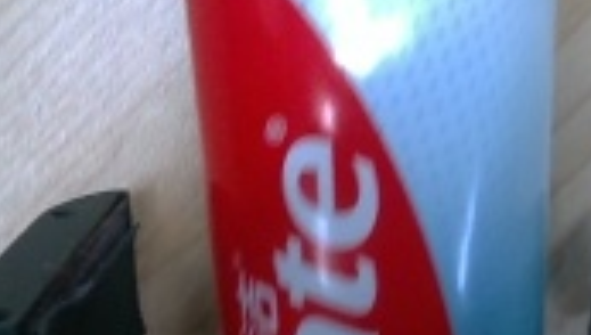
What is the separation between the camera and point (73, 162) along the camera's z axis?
105mm

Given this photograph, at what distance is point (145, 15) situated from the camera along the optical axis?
10.4 centimetres

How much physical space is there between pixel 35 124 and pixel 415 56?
0.199ft

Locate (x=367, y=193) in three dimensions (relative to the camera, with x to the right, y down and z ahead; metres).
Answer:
(0.006, 0.002, 0.066)

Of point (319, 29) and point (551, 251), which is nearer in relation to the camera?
point (319, 29)

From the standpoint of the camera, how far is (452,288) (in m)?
0.067

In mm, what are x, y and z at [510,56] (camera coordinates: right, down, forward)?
(20, -10, 68)

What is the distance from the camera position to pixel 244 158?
0.071 metres

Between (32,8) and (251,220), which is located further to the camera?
(32,8)

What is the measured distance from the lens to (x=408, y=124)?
66 millimetres

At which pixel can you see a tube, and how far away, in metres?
(367, 254), 0.067 metres

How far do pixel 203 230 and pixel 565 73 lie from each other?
0.056 m

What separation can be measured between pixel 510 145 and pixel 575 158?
0.042 meters

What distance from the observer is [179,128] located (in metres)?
0.105

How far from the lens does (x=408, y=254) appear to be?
6.7 centimetres

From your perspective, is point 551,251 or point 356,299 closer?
point 356,299

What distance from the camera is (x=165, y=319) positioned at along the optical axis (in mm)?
108
